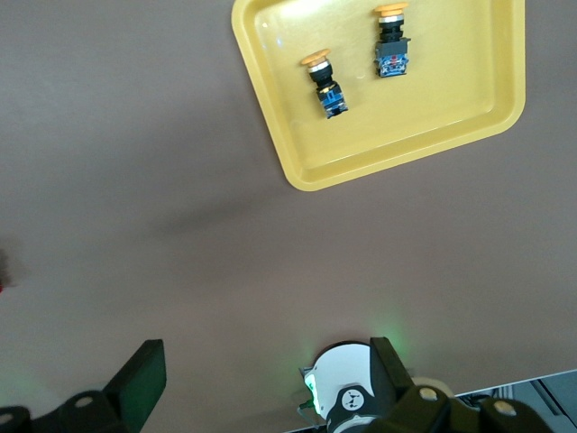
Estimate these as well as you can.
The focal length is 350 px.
For this image, determine the depth of the point at (84,20). Give it in cm. -> 41.9 centimeters
The point at (425,28) or the point at (197,336), which one's closer? -> the point at (425,28)
Estimate the camera's range to the point at (4,182). Give it in cm. -> 51.1 centimeters
how far between the point at (197,336) and the point at (164,332)
Give it in cm. -> 6.3 centimeters
Depth of the point at (72,134) from the viewer? Give it in cm. -> 48.2 centimeters
